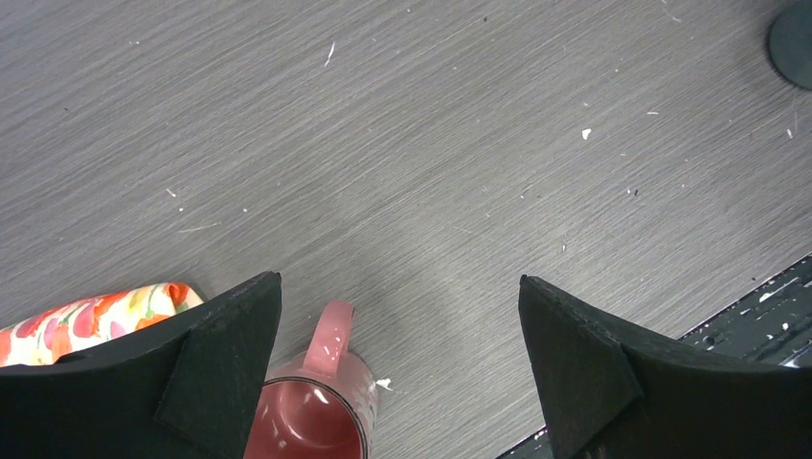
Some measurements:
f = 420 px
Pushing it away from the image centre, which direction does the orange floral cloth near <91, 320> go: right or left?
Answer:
Left
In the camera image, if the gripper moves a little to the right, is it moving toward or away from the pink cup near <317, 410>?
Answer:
Away from
